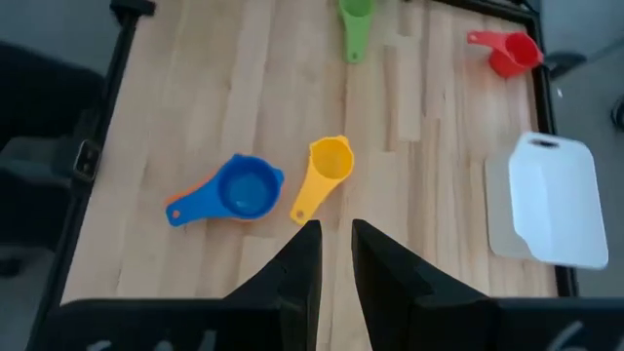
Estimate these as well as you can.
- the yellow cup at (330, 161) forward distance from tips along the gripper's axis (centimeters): 34.5
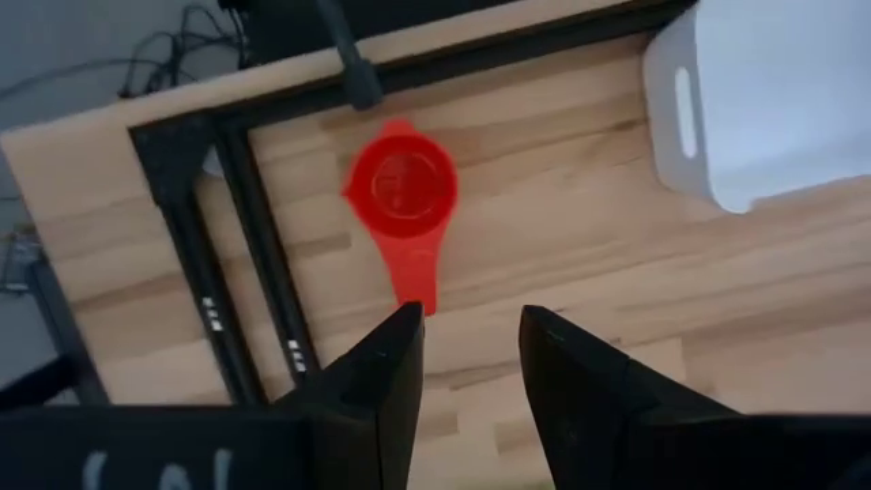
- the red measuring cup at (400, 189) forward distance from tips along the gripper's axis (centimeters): 24.0
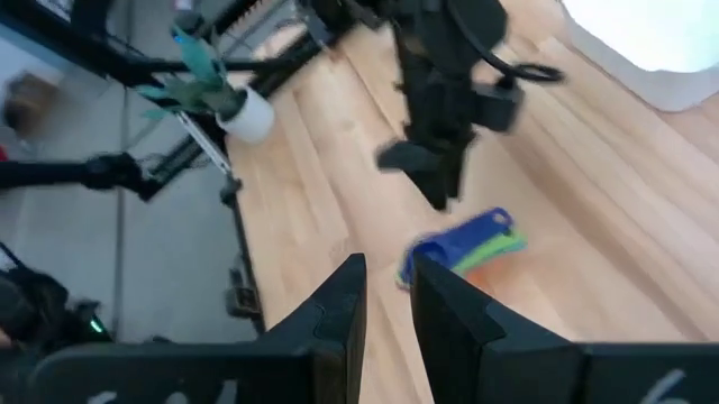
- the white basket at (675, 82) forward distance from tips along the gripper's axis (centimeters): 27.7
